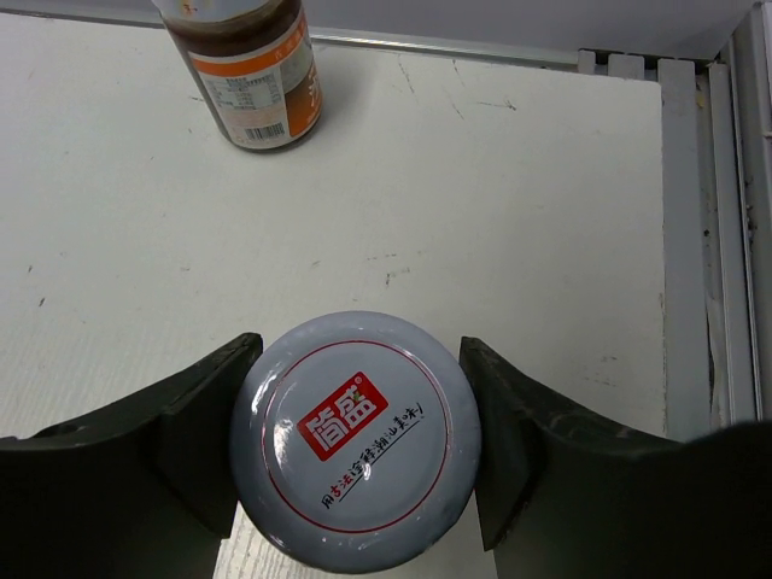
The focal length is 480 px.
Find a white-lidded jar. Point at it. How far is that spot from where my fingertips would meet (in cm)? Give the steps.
Where the fingertips would meet: at (359, 347), depth ≈ 14.9 cm
White-lidded jar: at (356, 440), depth ≈ 10.4 cm
Forward = object depth - fingertip depth = 10.4 - 14.9 = -4.5 cm
Right of the fingertips ≈ 0.1 cm
Down from the fingertips ≈ 1.6 cm
Total distance = sqrt(forward^2 + right^2 + down^2) = sqrt((-4.5)^2 + 0.1^2 + 1.6^2) = 4.8 cm
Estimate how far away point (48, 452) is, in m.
0.06
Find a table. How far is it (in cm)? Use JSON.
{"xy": [543, 217], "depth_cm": 23.8}
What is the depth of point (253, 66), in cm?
21.0
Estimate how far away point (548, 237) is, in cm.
23.4
